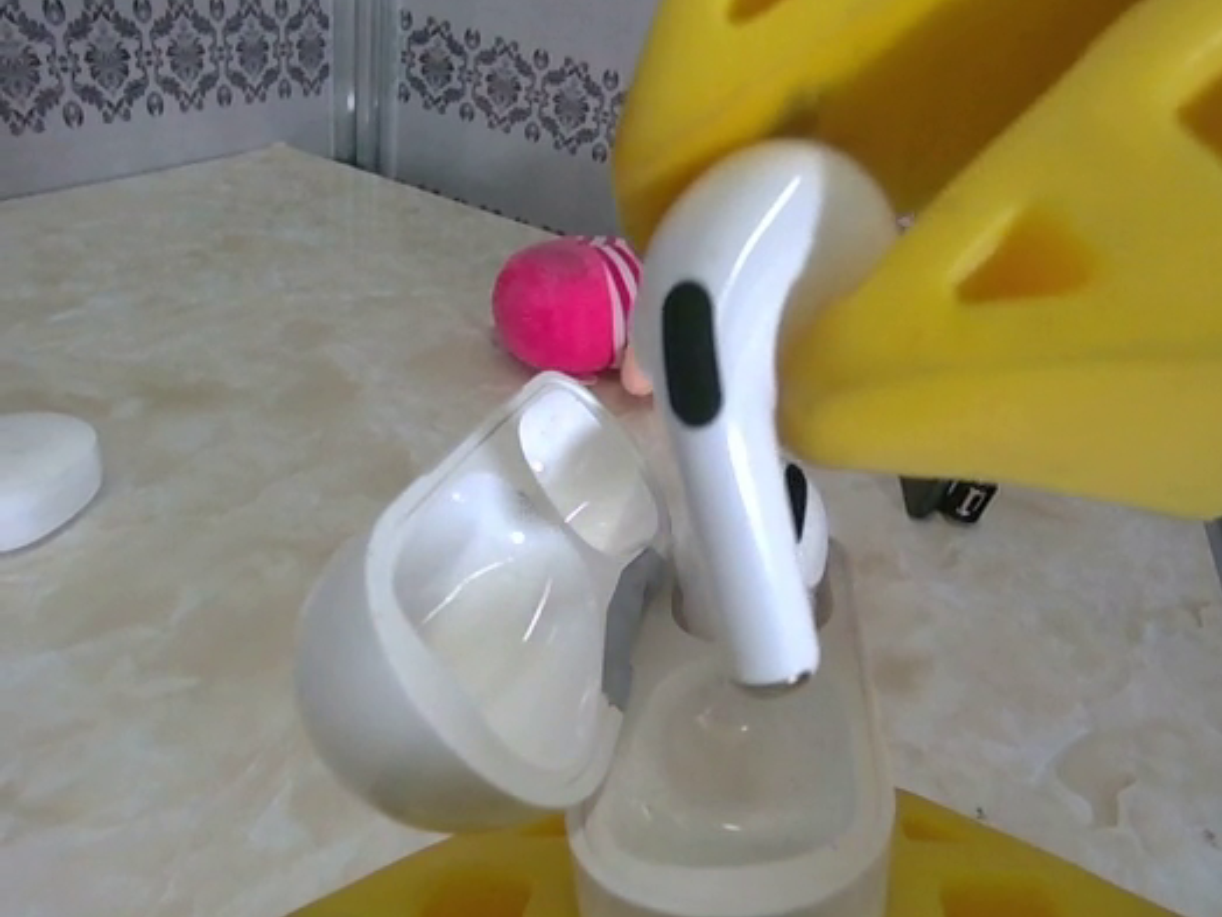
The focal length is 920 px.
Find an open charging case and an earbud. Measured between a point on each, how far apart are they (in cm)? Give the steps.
Open charging case: at (698, 799), depth ≈ 6.0 cm
Earbud: at (735, 442), depth ≈ 5.0 cm
Difference in the image plane ≈ 2.3 cm
Depth difference = 6.0 - 5.0 = 1.0 cm
Distance = √(difference in the image plane² + depth difference²) = √(2.3² + 1.0²) = 2.5 cm
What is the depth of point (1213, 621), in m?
0.436
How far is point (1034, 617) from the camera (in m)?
0.406
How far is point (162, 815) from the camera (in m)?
0.240
